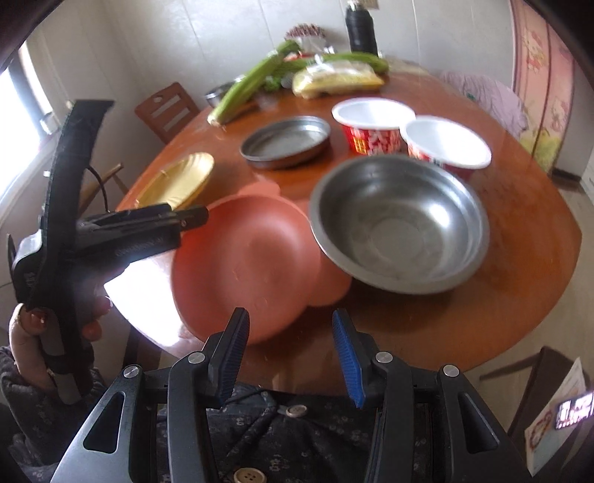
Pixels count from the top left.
please estimate depth for the steel bowl at 400,223
Use cm. Answer: 19.7
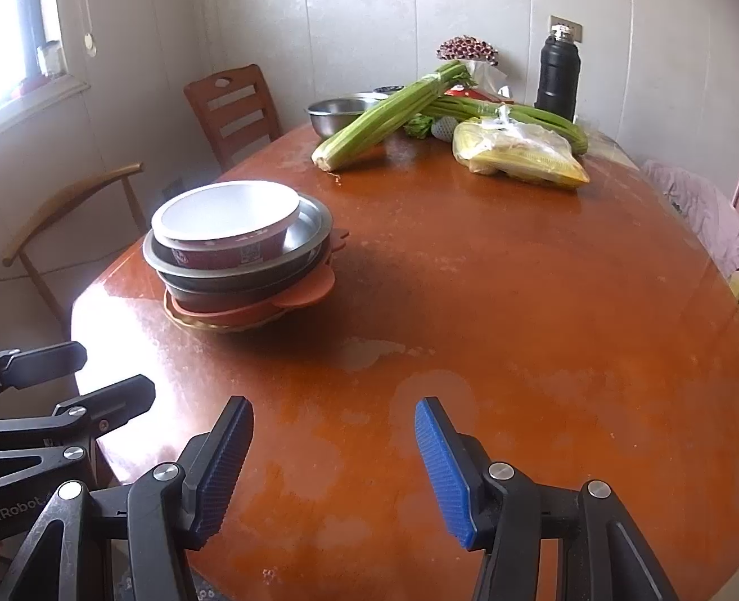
please estimate depth for the orange plate at 310,291
Use cm. Answer: 21.3
